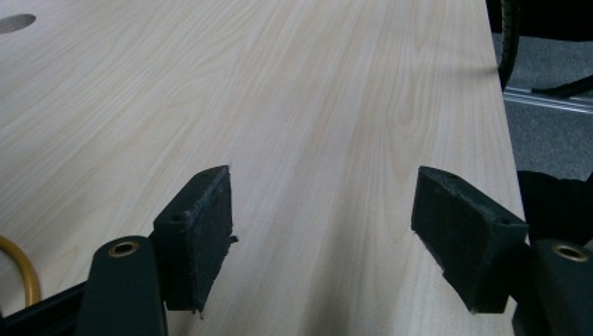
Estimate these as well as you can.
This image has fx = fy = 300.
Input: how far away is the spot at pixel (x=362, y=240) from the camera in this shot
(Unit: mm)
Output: 163 mm
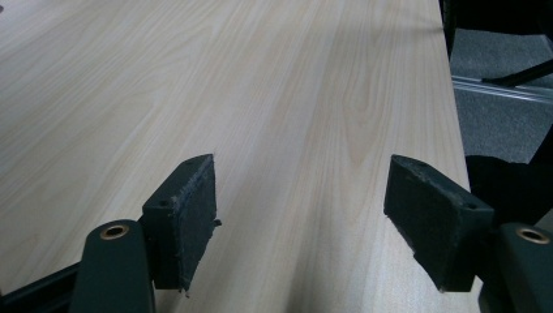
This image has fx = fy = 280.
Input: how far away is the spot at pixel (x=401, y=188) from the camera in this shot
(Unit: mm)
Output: 93 mm
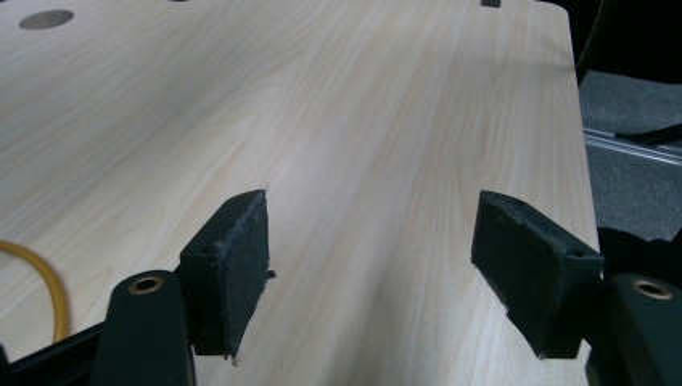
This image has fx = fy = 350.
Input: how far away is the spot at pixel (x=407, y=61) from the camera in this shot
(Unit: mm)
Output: 313 mm
